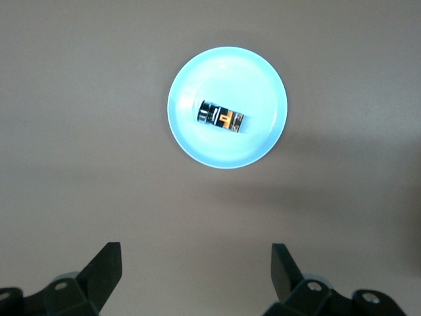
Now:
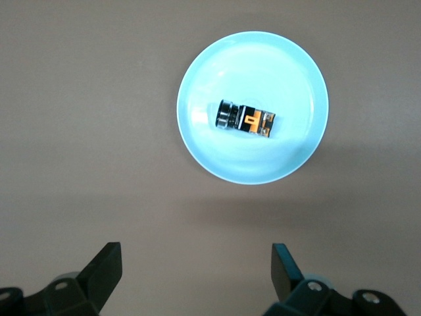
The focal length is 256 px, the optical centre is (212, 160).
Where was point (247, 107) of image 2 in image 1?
[221, 108]
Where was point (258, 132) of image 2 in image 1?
[230, 128]
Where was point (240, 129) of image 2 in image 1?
[215, 125]
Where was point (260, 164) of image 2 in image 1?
[232, 152]
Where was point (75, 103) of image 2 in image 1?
[86, 95]
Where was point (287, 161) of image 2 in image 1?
[253, 152]
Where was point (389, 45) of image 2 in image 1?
[339, 63]
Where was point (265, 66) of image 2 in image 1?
[240, 74]
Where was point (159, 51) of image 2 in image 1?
[156, 56]
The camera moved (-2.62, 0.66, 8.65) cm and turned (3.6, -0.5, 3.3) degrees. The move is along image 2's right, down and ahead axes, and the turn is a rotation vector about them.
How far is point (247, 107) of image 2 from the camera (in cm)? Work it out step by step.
In image 1: (221, 108)
Lens distortion: small
Corrected for the turn = (221, 108) rotated by (-3.6, 0.5, -3.3) degrees = (221, 124)
Parallax in x = 221 - 247 = -26 px
Pixels from centre = 221 - 212 = 9 px
Depth = (focal length * move right - pixels from centre * move ahead) / parallax = (256 * (-2.62) - 9 * 8.65) / (-26) = (-670.72 - 77.85) / (-26) = -748.57 / (-26) = 28.8 cm
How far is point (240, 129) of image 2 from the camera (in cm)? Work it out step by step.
In image 1: (215, 125)
Lens distortion: small
Corrected for the turn = (215, 125) rotated by (-3.6, 0.5, -3.3) degrees = (216, 141)
Parallax in x = 216 - 240 = -24 px
Pixels from centre = 216 - 212 = 4 px
Depth = (focal length * move right - pixels from centre * move ahead) / parallax = (256 * (-2.62) - 4 * 8.65) / (-24) = (-670.72 - 34.6) / (-24) = -705.32 / (-24) = 29.4 cm
